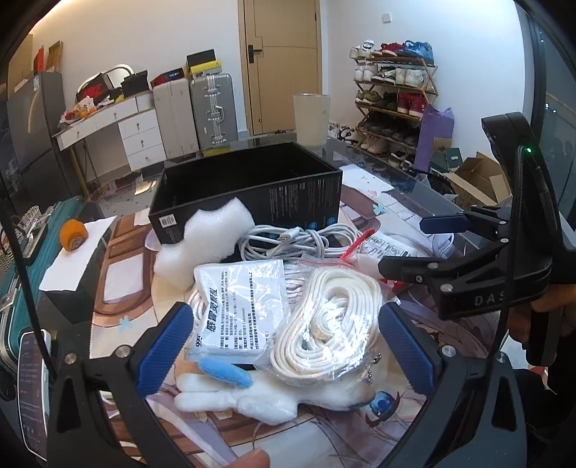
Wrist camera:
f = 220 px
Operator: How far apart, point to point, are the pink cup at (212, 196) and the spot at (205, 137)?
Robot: not in view
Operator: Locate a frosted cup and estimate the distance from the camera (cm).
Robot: (311, 118), 43 centimetres
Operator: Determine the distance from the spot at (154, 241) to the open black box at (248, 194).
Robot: 16 centimetres
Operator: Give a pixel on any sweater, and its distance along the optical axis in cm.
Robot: not visible
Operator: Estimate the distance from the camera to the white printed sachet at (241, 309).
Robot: 14 centimetres
